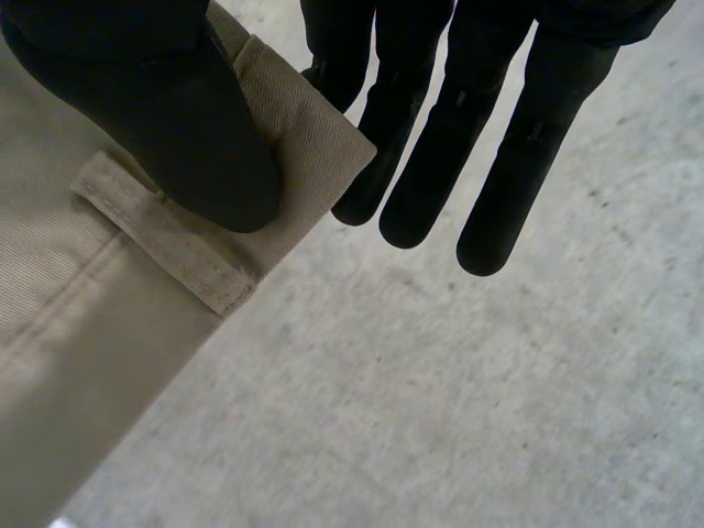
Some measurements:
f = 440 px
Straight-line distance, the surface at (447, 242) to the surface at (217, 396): forty centimetres.
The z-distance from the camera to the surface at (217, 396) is sixty-two centimetres.
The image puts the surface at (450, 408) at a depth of sixty centimetres.
